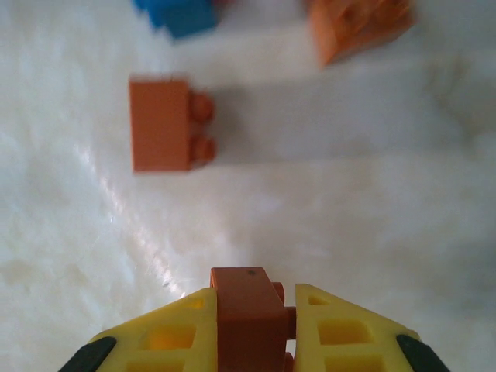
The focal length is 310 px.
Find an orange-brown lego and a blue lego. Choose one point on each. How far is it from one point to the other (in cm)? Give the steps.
Orange-brown lego: at (171, 114), depth ≈ 9.9 cm
Blue lego: at (184, 17), depth ≈ 10.9 cm
Gap in the image plane ≈ 3.8 cm
Depth gap = 10.9 − 9.9 = 1.0 cm
Total distance = √(gap in the image plane² + depth gap²) = √(3.8² + 1.0²) = 3.9 cm
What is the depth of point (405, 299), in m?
0.137
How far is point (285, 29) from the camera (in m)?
0.124
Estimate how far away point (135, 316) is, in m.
0.140
